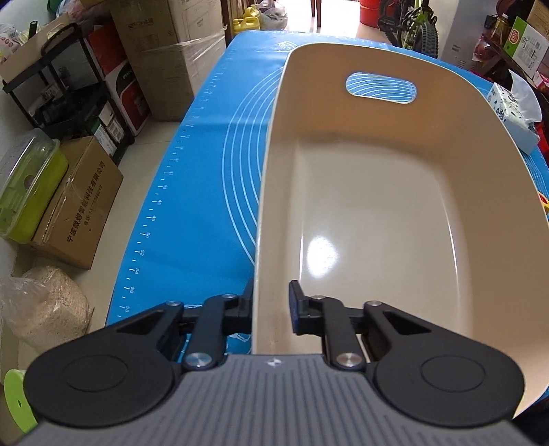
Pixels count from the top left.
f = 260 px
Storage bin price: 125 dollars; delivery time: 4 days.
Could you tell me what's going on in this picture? A large cream plastic tub with a handle slot sits on a blue-covered table, seen from just above a black gripper, with boxes and household clutter on the floor around it.
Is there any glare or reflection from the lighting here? Yes, there's a bright spot of reflected light on the inside of the cream plastic.
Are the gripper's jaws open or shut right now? The gripper is open, with a clear gap between its two black jaws.
The tub at (377, 213): more than 16 cm from the lens or not? Answer in JSON. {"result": true}
checking depth order, pixel (432, 59) or pixel (468, 85) nearer the camera? Answer in JSON. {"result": "pixel (468, 85)"}
Please estimate how far pixel (450, 38) lies from the tub at (377, 213). In cm, please. Answer in JSON. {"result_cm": 144.9}
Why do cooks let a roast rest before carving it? Resting lets the juices settle back into the meat, so less runs out when it's cut.
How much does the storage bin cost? The storage bin costs 125 dollars.
